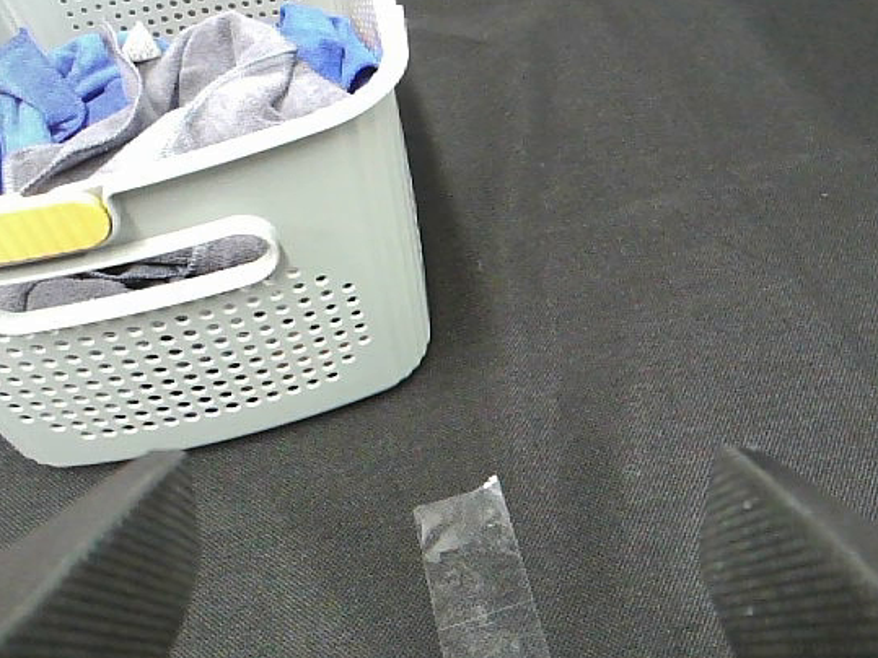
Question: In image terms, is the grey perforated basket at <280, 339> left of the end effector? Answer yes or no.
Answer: Yes

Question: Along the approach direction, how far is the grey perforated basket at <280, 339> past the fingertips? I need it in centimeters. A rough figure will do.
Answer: 24 centimeters

